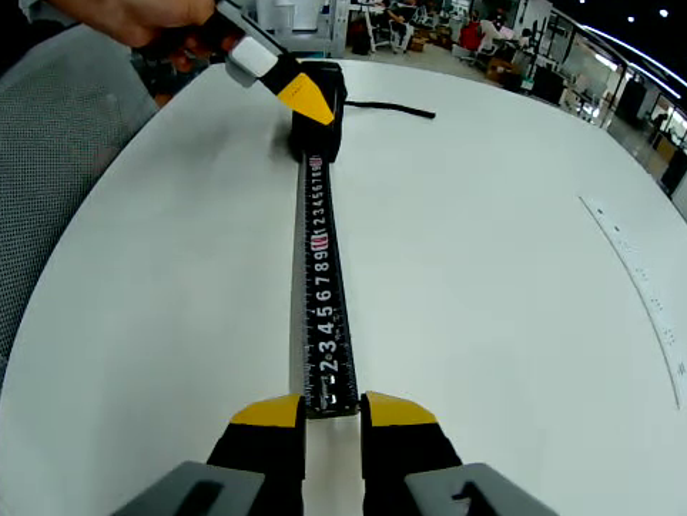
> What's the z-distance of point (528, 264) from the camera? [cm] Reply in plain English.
Its depth is about 21.2 centimeters.
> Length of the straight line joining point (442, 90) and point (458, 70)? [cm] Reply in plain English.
Around 386.0 centimeters, point to point.
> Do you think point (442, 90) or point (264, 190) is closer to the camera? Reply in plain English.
Point (264, 190), by the look of it.
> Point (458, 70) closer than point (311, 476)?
No.
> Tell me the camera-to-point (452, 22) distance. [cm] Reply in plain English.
Somewhere near 376.9 centimeters.
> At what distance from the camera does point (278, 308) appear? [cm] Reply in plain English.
Close to 16.9 centimeters.
